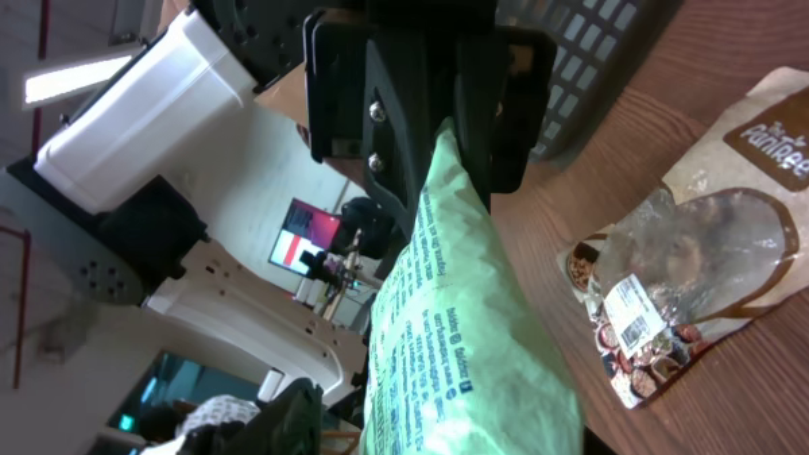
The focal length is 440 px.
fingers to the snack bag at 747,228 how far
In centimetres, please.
About 26.1 centimetres straight-line.
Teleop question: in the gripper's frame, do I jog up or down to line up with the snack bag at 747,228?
Go down.
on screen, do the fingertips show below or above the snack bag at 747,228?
The fingertips appear below the snack bag at 747,228 in the picture.
